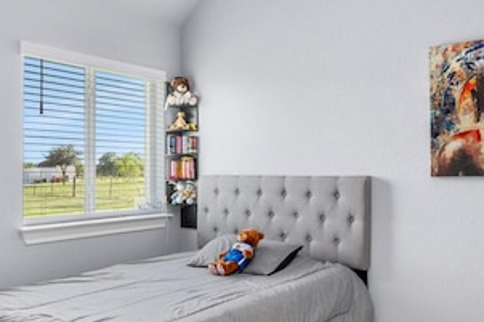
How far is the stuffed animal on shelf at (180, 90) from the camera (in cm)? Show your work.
Edges: (165, 97), (198, 97)
Physical size: about 27.1 cm
Size in pixels = 198 - 165 = 33 px
Focal length: about 500 px
Depth = focal length * physical size / size in pixels = 500 * 27.1 / 33 = 410.6 cm
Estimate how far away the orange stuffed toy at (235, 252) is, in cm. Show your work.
Edges: (260, 231), (218, 275)
Physical size: about 37.7 cm
Size in pixels = sqrt((260 - 218)^2 + (275 - 231)^2) = 61 px
Depth = focal length * physical size / size in pixels = 500 * 37.7 / 61 = 309.0 cm
